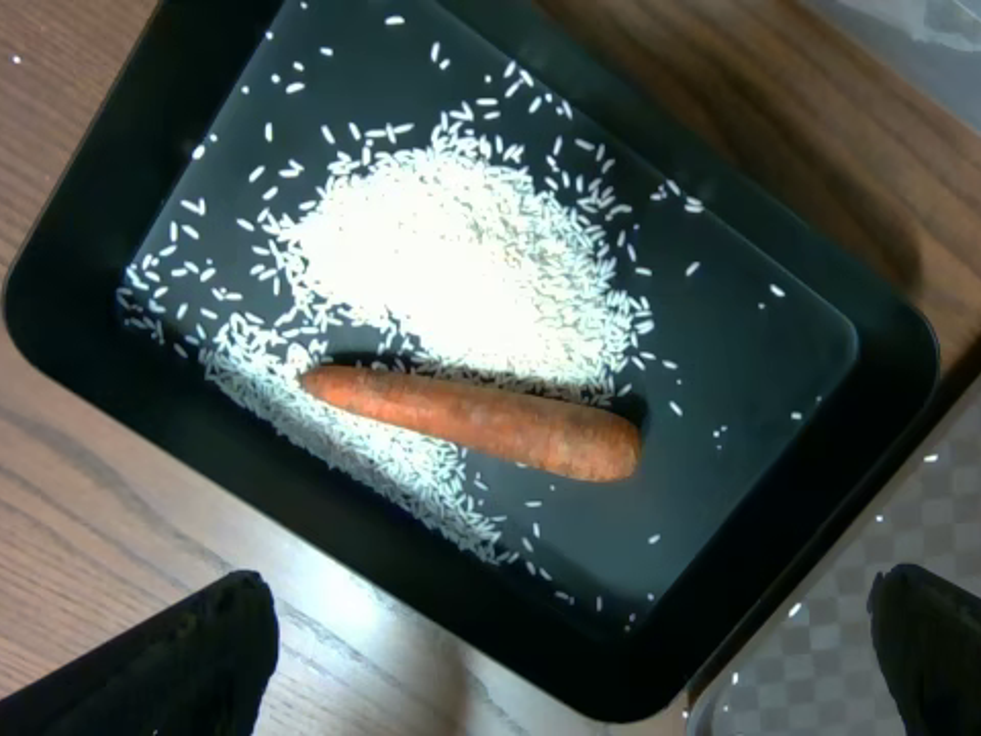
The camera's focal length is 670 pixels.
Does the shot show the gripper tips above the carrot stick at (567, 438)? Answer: No.
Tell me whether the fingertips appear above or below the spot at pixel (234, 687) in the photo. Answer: In the photo, the fingertips are above the spot at pixel (234, 687).
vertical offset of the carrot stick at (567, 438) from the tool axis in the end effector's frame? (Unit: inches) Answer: Move 2.2 inches down.
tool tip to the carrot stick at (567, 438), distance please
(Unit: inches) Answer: Estimated at 5.8 inches.
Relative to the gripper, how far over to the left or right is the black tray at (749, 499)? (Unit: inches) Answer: Close to 2.9 inches to the right.
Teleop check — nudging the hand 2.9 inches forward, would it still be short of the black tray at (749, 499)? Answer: yes
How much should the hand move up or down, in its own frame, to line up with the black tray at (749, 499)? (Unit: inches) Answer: Move 3.7 inches down.
